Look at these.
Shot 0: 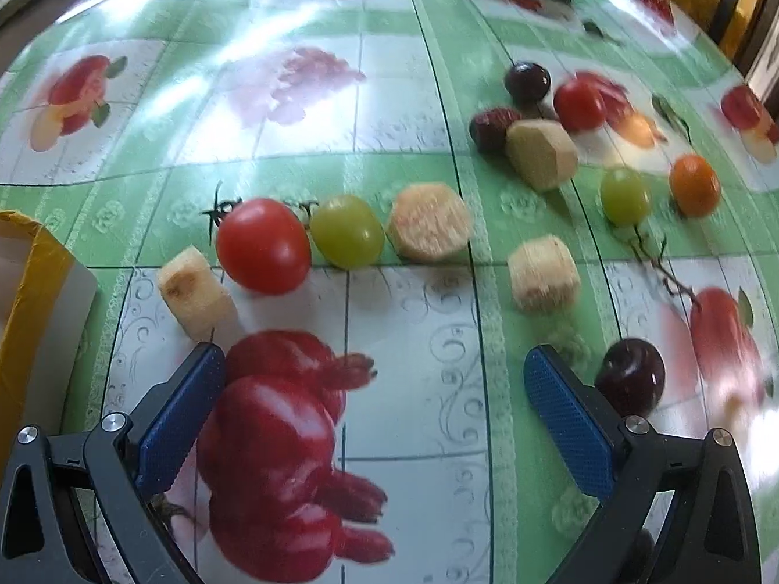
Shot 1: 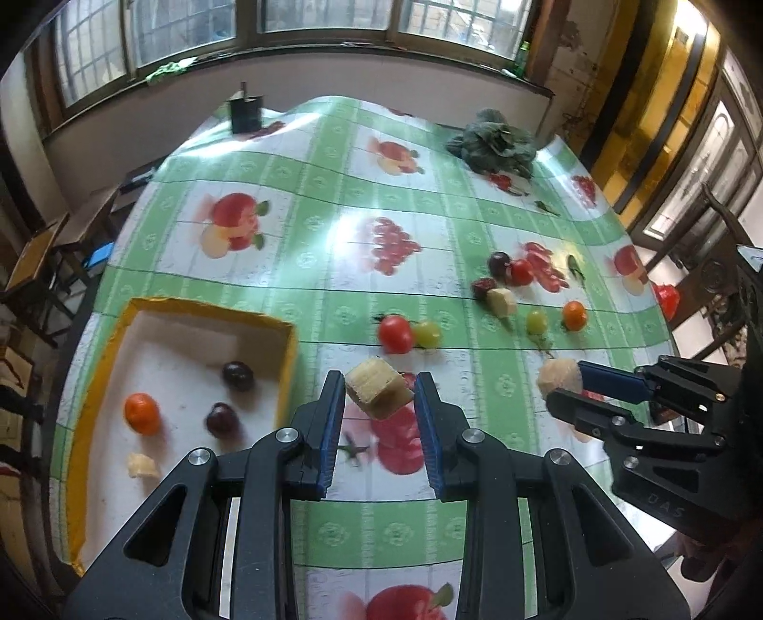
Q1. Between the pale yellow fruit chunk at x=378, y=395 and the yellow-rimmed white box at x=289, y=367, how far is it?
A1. ~10.9 cm

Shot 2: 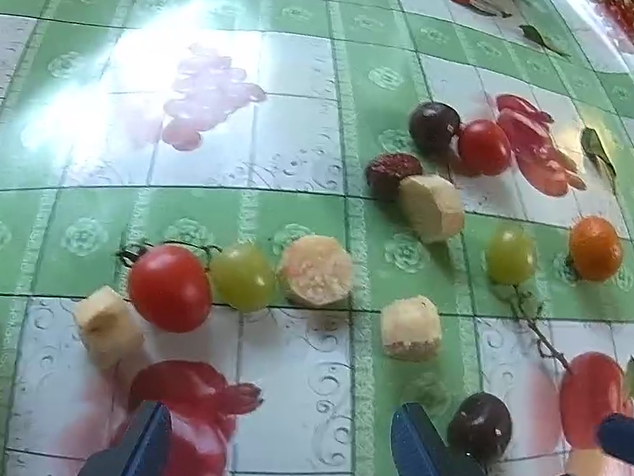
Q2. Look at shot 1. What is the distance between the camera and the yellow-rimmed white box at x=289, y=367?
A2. It's roughly 20.2 cm from the lens.

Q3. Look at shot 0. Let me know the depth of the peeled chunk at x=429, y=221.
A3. 12.6 cm.

